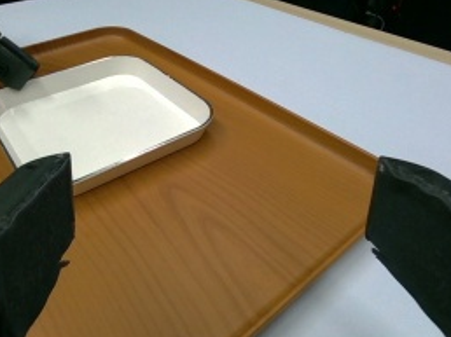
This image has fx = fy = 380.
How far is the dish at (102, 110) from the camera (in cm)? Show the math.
Real size ≈ 15.2 cm
Opposite edges: (8, 156), (176, 81)
Size in pixels = √((176 - 8)² + (156 - 81)²) = 184 px
Distance = focal length × real size / size in pixels = 380 × 15.2 / 184 = 31.4 cm
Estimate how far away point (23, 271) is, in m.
0.069
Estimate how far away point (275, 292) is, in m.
0.196
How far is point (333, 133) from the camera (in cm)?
28.6
